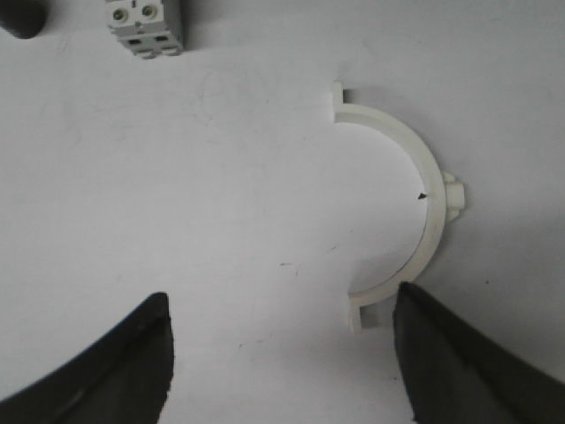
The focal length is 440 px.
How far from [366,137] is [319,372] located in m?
0.152

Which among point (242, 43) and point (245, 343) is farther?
point (242, 43)

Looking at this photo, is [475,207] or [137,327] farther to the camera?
[475,207]

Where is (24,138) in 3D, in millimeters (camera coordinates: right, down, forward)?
(-180, -51, 307)

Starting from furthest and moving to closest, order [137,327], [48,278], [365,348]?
1. [48,278]
2. [365,348]
3. [137,327]

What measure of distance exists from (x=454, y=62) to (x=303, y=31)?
0.337ft

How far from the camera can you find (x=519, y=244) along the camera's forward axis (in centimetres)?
27.5

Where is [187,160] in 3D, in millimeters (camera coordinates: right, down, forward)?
(-64, -35, 297)

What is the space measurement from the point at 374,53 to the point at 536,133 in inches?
4.54

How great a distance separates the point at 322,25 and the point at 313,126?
71mm

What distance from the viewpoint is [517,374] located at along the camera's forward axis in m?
0.074

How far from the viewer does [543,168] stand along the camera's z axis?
27.9cm

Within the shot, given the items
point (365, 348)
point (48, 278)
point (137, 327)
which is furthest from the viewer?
point (48, 278)

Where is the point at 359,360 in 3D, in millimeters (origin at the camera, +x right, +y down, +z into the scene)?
(47, 91, 275)

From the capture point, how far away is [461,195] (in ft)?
0.867

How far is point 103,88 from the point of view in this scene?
1.005 ft

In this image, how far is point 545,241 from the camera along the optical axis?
274 mm

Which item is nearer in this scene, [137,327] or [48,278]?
[137,327]

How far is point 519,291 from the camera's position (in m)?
0.272

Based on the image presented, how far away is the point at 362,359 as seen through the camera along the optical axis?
275 millimetres

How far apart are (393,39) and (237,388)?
24.8cm

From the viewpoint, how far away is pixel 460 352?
81mm
